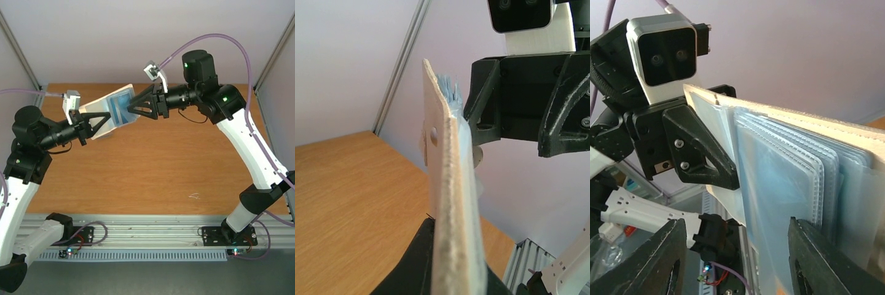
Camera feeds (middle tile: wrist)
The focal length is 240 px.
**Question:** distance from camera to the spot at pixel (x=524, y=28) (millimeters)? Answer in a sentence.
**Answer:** In camera coordinates, the spot at pixel (x=524, y=28) has a depth of 172 mm.

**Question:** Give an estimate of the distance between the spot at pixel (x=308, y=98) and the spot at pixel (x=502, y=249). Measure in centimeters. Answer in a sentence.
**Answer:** The direct distance between the spot at pixel (x=308, y=98) and the spot at pixel (x=502, y=249) works out to 72.6 cm.

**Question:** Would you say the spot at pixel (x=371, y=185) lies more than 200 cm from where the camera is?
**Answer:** No

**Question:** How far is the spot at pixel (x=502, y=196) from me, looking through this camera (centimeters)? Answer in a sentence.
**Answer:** The camera is separated from the spot at pixel (x=502, y=196) by 84.2 cm.

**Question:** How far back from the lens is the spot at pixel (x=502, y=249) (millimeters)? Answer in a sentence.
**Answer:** Seen from the camera, the spot at pixel (x=502, y=249) lies at a depth of 747 mm.

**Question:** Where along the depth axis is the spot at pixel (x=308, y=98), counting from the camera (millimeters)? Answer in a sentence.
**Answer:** The spot at pixel (x=308, y=98) lies at roughly 666 mm from the camera.

